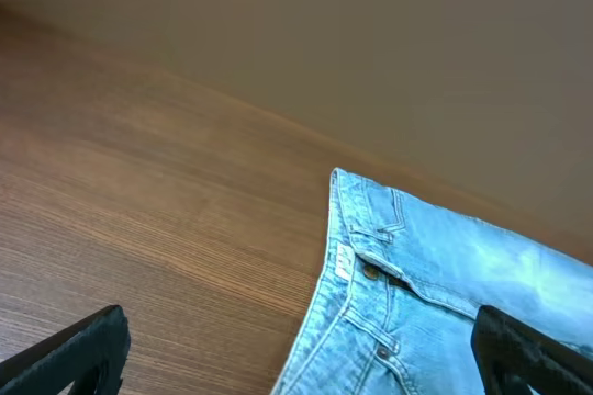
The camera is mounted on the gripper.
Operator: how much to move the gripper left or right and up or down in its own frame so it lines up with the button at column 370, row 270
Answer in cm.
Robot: 6.7 centimetres right / 14.9 centimetres down
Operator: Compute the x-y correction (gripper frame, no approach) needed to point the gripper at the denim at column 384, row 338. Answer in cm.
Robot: 6.6 centimetres right / 15.5 centimetres down
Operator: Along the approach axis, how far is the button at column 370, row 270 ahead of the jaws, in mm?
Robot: 217 millimetres
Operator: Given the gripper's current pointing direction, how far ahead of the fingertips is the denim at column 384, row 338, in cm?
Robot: 13.6 centimetres
